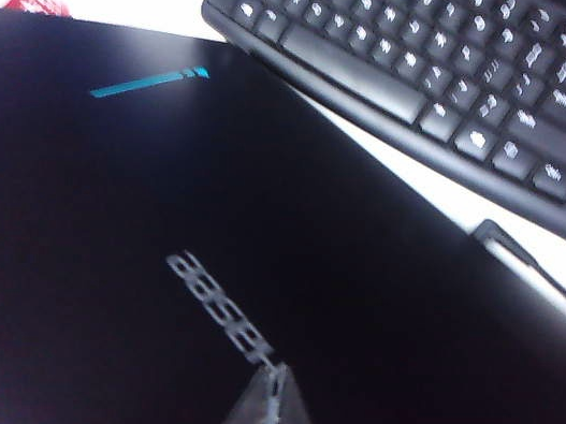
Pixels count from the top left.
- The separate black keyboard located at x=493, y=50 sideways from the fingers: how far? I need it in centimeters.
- Right 10.6 cm
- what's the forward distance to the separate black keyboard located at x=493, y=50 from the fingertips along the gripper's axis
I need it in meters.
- 0.226 m
